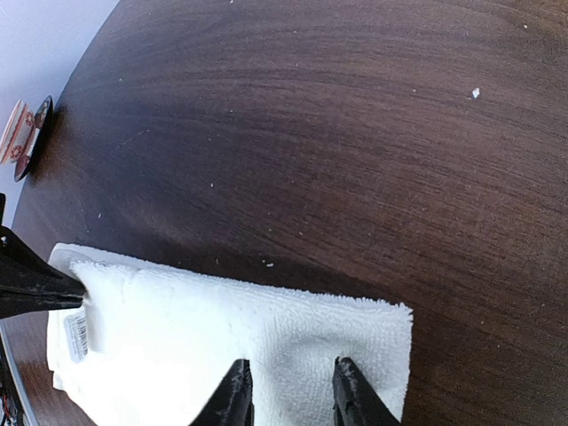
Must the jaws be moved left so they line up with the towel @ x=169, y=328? yes
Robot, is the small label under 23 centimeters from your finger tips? yes
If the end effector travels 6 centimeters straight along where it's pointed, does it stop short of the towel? no
